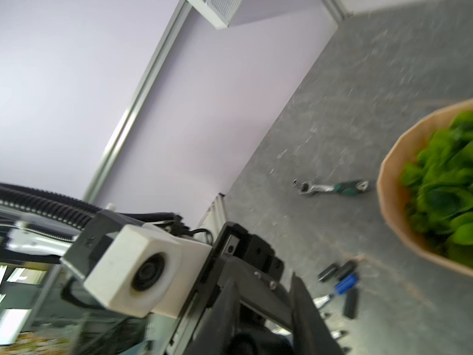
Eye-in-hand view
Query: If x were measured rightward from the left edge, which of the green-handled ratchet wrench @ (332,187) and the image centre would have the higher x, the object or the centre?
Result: the object
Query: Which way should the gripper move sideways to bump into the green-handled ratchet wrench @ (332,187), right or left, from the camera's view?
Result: right
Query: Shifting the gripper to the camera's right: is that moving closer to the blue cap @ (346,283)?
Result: yes
